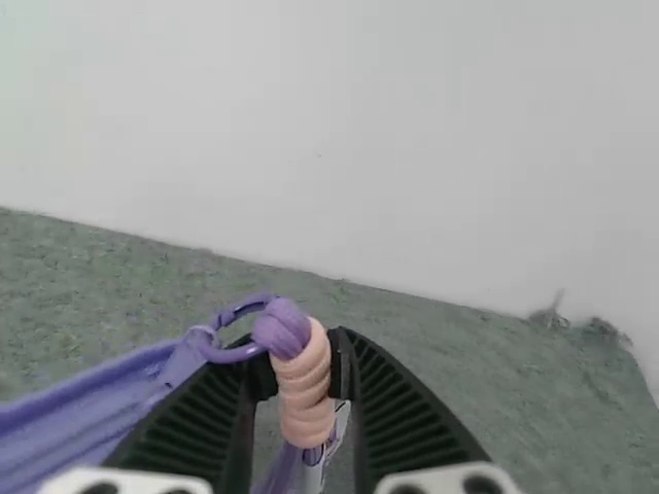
Guess how far the white wall at x=360, y=124 is from the lens. Answer: 393 mm
Guess how far the spot at x=184, y=282 is from the lens. Answer: 422 mm
Guess how far the spot at x=199, y=54 is from the lens. Answer: 347 mm
Guess how far the spot at x=144, y=436 is from the lens. Answer: 81 mm
Guess how far the spot at x=45, y=47 is from the lens. Answer: 336 mm
Guess how far the spot at x=405, y=179 is from the lens. Answer: 432 mm
Work out how much farther the spot at x=244, y=251 lies from the camera than the spot at x=227, y=147 does. Answer: 73 mm
